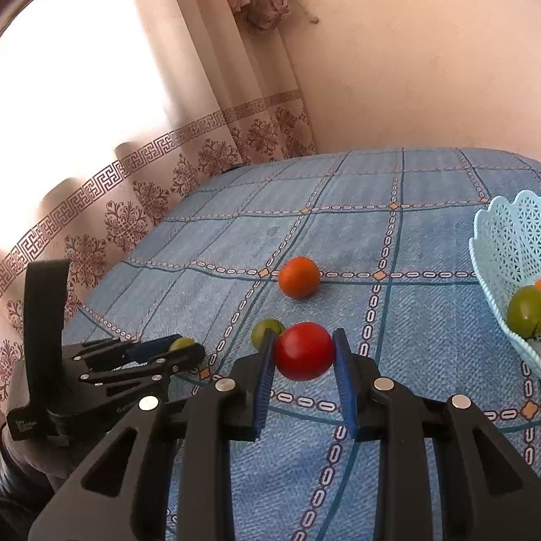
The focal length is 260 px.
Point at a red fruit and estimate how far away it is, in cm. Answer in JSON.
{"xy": [303, 351], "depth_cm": 10.6}
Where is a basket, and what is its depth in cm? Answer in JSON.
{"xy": [509, 249], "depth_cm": 17.1}
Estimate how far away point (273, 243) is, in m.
0.325
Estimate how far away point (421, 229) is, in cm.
26.2
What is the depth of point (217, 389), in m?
0.073
